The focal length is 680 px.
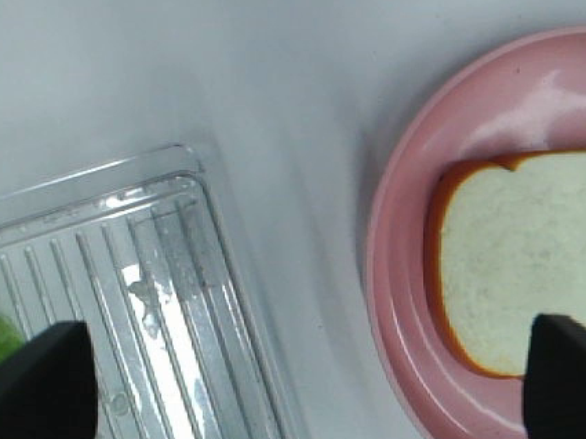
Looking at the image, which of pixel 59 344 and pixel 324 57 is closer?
pixel 59 344

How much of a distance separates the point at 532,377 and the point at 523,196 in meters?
0.19

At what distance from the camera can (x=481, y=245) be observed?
293mm

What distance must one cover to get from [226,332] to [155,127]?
96mm

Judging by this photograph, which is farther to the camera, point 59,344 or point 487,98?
point 487,98

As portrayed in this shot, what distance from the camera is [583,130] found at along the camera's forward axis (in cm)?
31.2

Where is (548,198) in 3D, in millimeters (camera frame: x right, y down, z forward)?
(111, -9, 294)

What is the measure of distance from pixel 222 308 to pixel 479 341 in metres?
0.11

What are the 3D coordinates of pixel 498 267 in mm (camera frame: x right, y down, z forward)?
(89, 20, 294)

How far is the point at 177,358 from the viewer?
306 mm

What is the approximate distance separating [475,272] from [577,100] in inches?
3.76

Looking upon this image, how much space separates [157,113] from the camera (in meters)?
0.30

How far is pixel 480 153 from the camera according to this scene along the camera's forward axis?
30.9 cm

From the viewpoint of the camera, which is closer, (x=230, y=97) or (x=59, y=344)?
(x=59, y=344)

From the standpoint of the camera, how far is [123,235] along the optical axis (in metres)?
0.30

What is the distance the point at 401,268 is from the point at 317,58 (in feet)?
0.34

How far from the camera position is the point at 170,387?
30.7 centimetres

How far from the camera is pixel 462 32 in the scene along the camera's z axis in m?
0.31

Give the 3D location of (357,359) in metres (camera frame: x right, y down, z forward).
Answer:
(0.030, 0.064, 0.314)

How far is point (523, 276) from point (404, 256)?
0.168 ft

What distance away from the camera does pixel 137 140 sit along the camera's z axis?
30.1 cm
